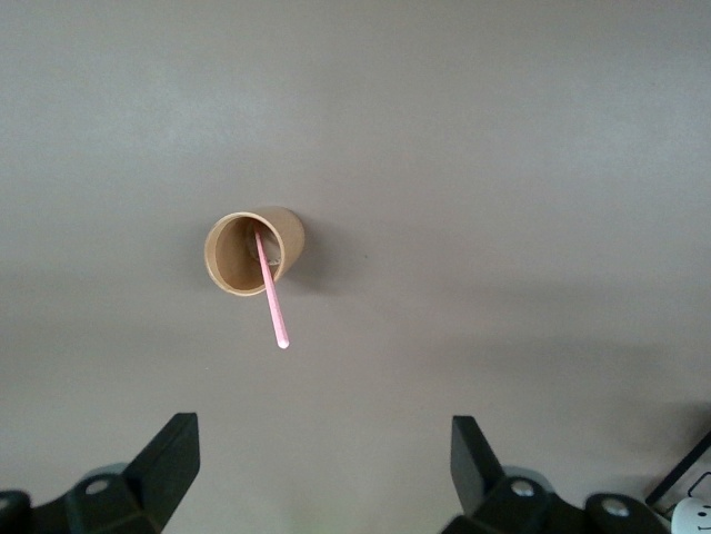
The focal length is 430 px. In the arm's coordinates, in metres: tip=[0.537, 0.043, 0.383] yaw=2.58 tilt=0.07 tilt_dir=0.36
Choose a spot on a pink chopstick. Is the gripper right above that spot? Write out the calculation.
Pink chopstick: at (282, 338)
Spot straight below the gripper: (359, 264)
Gap right in the image ≈ -0.061 m
Gap up in the image ≈ -0.036 m
Image right, in the arm's axes = (cos(yaw), sin(yaw)) = (cos(2.58), sin(2.58)) = (-0.846, 0.533)
Image up, in the arm's axes = (-sin(yaw), cos(yaw)) = (-0.533, -0.846)
Move = gap right * image right + gap up * image up = -0.061 * (-0.846, 0.533) + (-0.036) * (-0.533, -0.846) = (0.071, -0.002) m
New position = tip + move = (0.537, 0.043) + (0.071, -0.002) = (0.608, 0.041) m
Distance to move = sqrt(0.071^2 + (-0.002)^2) = 0.071 m
Lined up (within 0.02 m)? 0.071 >= 0.02, so no
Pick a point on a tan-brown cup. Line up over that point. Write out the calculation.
Tan-brown cup: at (230, 253)
Spot straight below the gripper: (359, 264)
Gap right in the image ≈ -0.136 m
Gap up in the image ≈ 0.025 m
Image right, in the arm's axes = (cos(yaw), sin(yaw)) = (cos(2.58), sin(2.58)) = (-0.846, 0.533)
Image up, in the arm's axes = (-sin(yaw), cos(yaw)) = (-0.533, -0.846)
Move = gap right * image right + gap up * image up = -0.136 * (-0.846, 0.533) + 0.025 * (-0.533, -0.846) = (0.102, -0.094) m
New position = tip + move = (0.537, 0.043) + (0.102, -0.094) = (0.639, -0.051) m
Distance to move = sqrt(0.102^2 + (-0.094)^2) = 0.139 m
Lined up already (within 0.02 m)? 0.139 >= 0.02, so no
